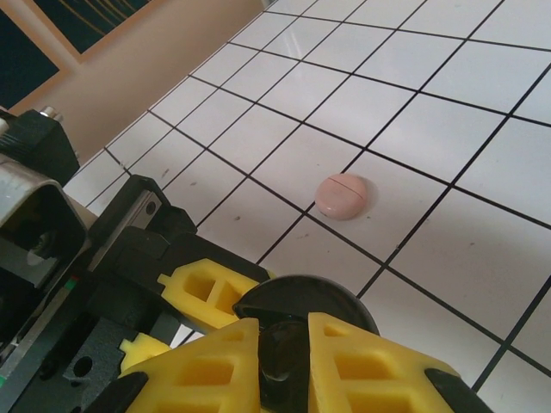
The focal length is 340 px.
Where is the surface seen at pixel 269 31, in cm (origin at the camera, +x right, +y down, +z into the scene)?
(-1.1, -32.2, 60.9)

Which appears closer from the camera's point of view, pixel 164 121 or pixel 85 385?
pixel 85 385

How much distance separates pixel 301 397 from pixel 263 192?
1.033 ft

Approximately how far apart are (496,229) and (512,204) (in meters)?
0.028

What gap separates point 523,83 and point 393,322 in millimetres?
286

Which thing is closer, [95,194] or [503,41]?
[503,41]

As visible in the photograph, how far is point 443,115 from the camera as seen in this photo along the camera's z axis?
1.184ft

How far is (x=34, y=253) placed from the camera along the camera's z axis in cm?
8.6

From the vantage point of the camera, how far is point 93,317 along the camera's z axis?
0.116 m

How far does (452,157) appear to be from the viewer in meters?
0.328

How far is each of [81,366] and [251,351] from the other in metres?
0.071

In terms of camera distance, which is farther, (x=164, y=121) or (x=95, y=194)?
(x=164, y=121)

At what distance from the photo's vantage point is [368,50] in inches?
18.57

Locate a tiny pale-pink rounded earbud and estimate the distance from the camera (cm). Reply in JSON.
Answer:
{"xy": [342, 196], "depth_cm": 32.6}

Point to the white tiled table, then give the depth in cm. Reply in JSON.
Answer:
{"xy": [482, 249], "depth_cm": 27.1}

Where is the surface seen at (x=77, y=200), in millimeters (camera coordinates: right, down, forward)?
(-309, -16, 527)

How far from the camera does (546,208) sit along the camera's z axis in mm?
271

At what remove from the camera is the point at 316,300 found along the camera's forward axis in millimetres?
98

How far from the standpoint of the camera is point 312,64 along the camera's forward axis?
501 millimetres
